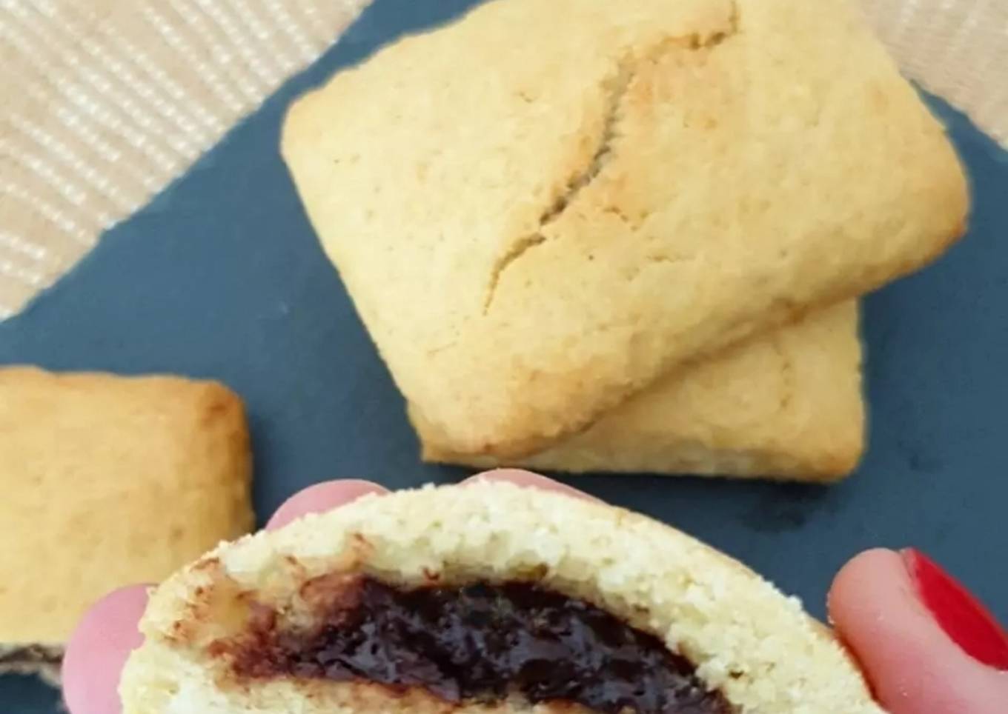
farther object (the golden brown biscuit at column 483, row 621 | the square biscuit at column 731, row 413): The square biscuit.
